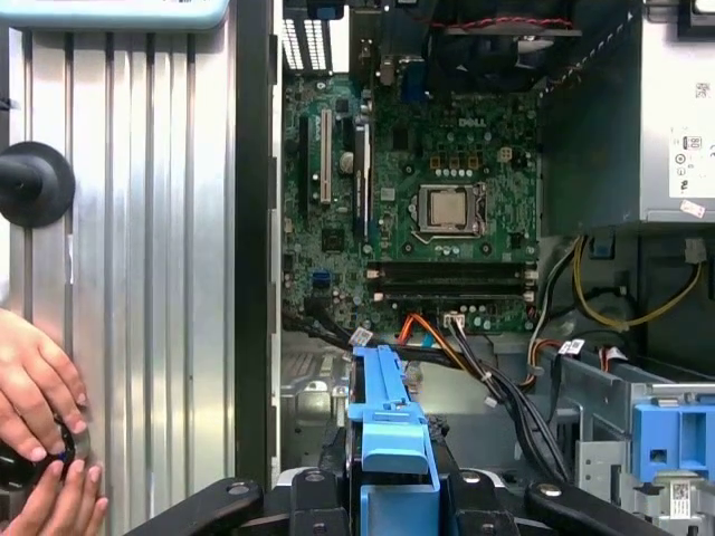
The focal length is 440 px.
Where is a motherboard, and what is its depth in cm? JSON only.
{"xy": [410, 212], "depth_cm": 42.1}
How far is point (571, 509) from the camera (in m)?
0.10
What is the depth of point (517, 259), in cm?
42.5
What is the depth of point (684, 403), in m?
0.28
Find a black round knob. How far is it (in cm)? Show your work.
Pixel: (36, 173)
Opposite edges: (37, 142), (37, 227)
Span in the image = 227 - 142 = 85 px
Physical span ≈ 8.3 cm
Distance from the camera = focal length × physical span / span in the image = 440 × 8.3 / 85 = 43.0 cm
